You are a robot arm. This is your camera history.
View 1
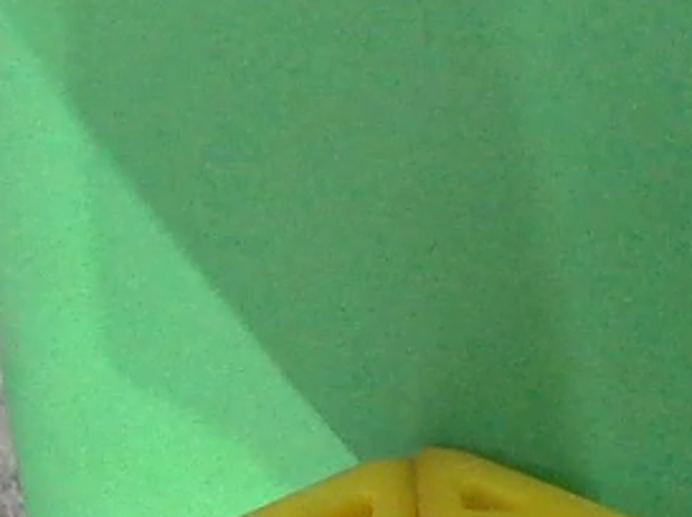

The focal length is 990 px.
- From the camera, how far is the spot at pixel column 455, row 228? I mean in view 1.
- 0.086 metres
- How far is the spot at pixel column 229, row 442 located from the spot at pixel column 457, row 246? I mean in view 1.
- 0.042 metres
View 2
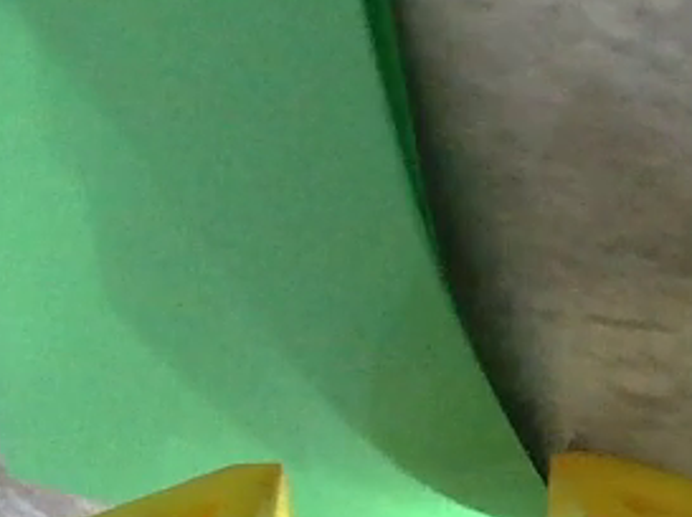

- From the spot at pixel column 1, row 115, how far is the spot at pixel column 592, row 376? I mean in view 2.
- 0.083 metres
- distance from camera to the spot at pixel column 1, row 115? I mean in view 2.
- 0.128 metres
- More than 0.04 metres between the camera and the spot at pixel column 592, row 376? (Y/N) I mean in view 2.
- Y
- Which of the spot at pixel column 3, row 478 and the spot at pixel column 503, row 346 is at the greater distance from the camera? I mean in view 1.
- The spot at pixel column 3, row 478
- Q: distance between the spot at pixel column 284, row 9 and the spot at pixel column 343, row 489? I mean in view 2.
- 0.057 metres
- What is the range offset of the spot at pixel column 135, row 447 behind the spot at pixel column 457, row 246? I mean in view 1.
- 0.040 metres
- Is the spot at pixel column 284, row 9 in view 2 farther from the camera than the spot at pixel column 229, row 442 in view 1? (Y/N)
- N
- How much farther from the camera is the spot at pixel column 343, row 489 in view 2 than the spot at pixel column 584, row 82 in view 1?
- 0.043 metres
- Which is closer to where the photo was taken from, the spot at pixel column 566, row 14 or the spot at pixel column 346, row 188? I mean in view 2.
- The spot at pixel column 566, row 14
